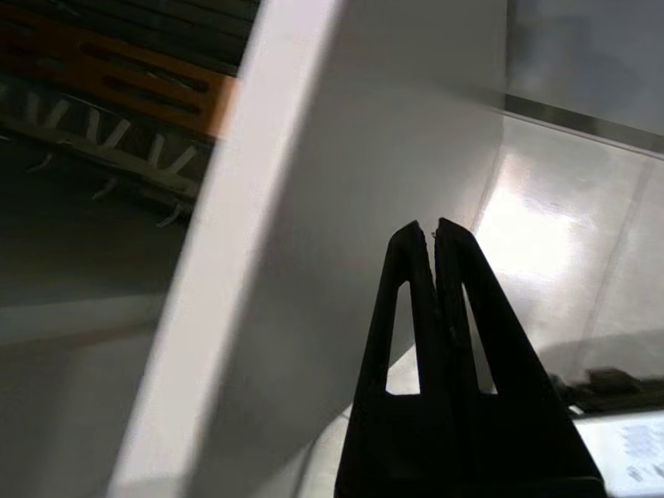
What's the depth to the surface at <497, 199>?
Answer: I'd say 84.3 centimeters.
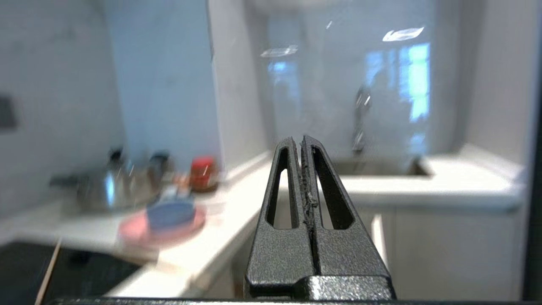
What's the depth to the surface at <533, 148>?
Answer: I'd say 70.7 centimeters.
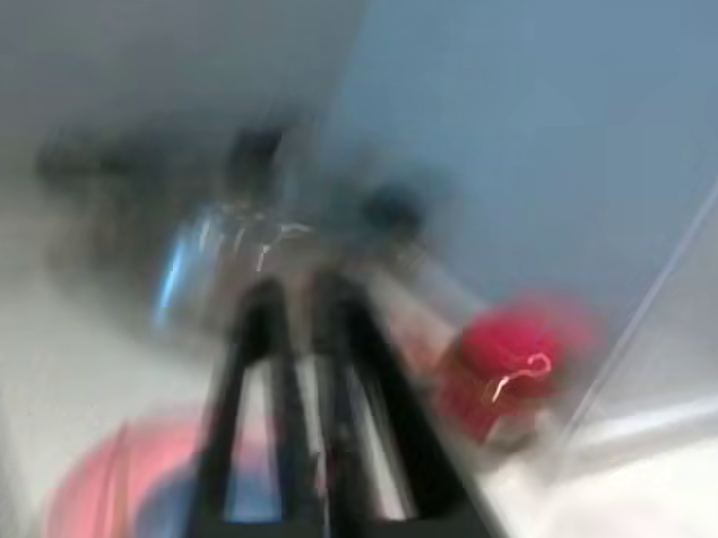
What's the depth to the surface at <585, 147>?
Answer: I'd say 62.9 centimeters.
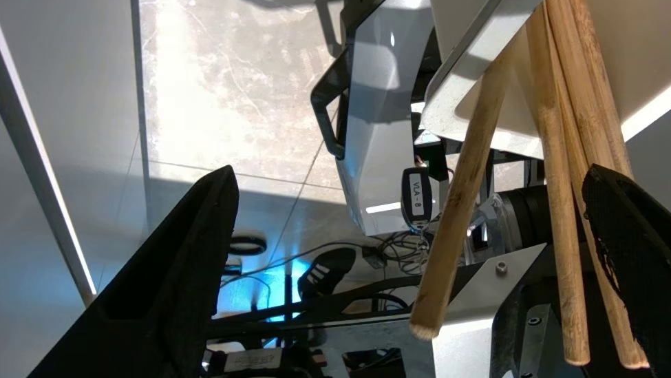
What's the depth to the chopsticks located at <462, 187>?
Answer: I'd say 10.4 centimeters.
